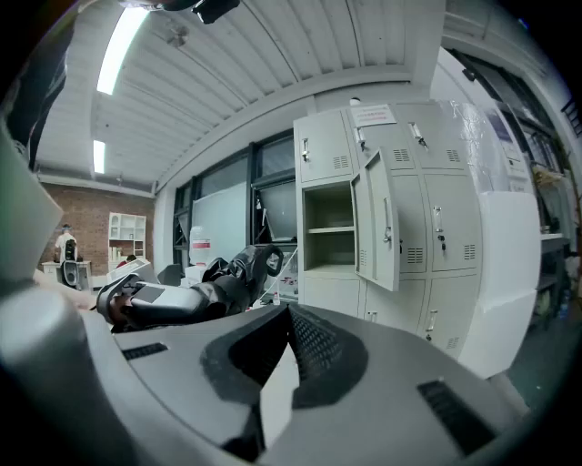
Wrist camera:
whether pixel [231, 253] is farther from the viewer than pixel [343, 182]

yes

whether pixel [314, 179] is farther from the viewer than pixel [195, 216]

no

whether pixel [167, 226] is farther from the viewer than pixel [224, 254]

yes

Check whether the distance from the camera to pixel [362, 159] exceeds 0.26 m.

yes

I need the actual distance from pixel [167, 226] to pixel [362, 159], not the on-screen one. (in metres) Answer in a sentence.

In the real scene, pixel [167, 226] and pixel [362, 159] are separated by 4.18 m, point to point.

How far is pixel [343, 182] located from pixel [195, 216] in metres? Answer in a sentence.

The distance of pixel [343, 182] from pixel [195, 216] is about 3.04 m.

I want to know how far pixel [224, 254] is from pixel [231, 253]. (in metres) Answer in a sentence.

In the real scene, pixel [224, 254] and pixel [231, 253] are separated by 0.18 m, point to point.

